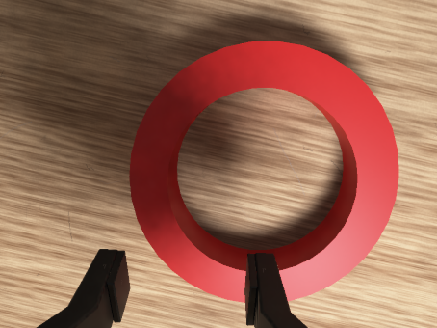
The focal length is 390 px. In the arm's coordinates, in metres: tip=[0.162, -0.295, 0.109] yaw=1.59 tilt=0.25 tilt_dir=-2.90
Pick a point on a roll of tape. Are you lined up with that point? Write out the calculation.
Roll of tape: at (349, 210)
Spot straight below the gripper: (203, 215)
Gap right in the image ≈ 0.062 m
Gap up in the image ≈ 0.012 m
Image right, in the arm's axes = (cos(yaw), sin(yaw)) = (cos(1.59), sin(1.59)) = (-0.019, 1.000)
Image up, in the arm's axes = (-sin(yaw), cos(yaw)) = (-1.000, -0.019)
Move = gap right · image right + gap up · image up = 0.062 · (-0.019, 1.000) + 0.012 · (-1.000, -0.019) = (-0.013, 0.062) m
Goal = tip + move = (0.162, -0.295) + (-0.013, 0.062) = (0.149, -0.233) m
Length of the move = √((-0.013)² + 0.062²) = 0.063 m
Lined up (within 0.02 m)? 0.063 ≥ 0.02, so no
